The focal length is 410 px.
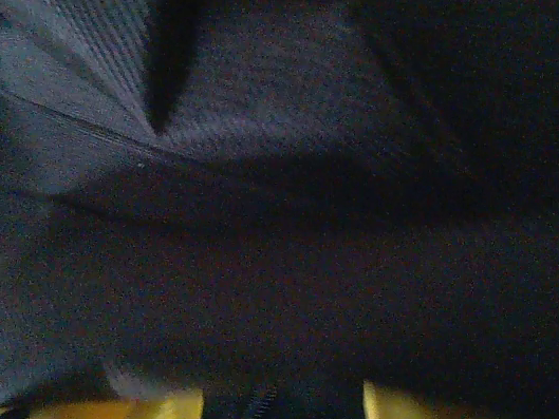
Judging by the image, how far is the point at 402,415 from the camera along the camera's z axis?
6.3 centimetres

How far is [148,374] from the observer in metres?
0.07

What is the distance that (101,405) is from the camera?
0.224 feet

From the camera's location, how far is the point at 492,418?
0.196 ft

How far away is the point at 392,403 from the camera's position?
6.6 centimetres

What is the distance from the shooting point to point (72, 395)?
68 mm
